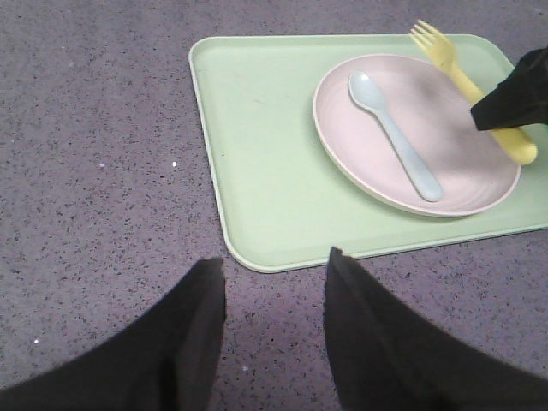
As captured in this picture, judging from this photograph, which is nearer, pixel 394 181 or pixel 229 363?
pixel 229 363

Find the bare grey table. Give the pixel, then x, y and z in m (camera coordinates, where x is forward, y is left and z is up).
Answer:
(86, 129), at (0.364, 0.162, 0.049)

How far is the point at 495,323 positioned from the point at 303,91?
270 millimetres

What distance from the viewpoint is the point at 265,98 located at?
16.55 inches

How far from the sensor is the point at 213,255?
0.316 m

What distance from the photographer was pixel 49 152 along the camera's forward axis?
34.5cm

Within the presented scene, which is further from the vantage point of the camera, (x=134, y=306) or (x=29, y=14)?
(x=29, y=14)

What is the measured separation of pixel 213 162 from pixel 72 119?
0.432 feet

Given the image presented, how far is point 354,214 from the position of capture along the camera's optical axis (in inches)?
14.06

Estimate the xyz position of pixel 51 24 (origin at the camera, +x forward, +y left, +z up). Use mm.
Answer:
(433, 228, 166)

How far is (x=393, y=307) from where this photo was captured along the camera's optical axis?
0.086 m

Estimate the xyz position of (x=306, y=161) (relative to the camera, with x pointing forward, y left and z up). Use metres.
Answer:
(0.382, -0.029, 0.023)

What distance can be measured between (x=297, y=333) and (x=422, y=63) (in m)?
0.314

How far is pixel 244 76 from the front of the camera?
43.2 cm

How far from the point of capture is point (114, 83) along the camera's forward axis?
0.400m

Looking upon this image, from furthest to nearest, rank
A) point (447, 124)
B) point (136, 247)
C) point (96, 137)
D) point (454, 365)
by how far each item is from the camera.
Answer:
point (447, 124) → point (96, 137) → point (136, 247) → point (454, 365)

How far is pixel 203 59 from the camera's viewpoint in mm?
434

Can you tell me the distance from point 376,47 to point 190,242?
329 millimetres
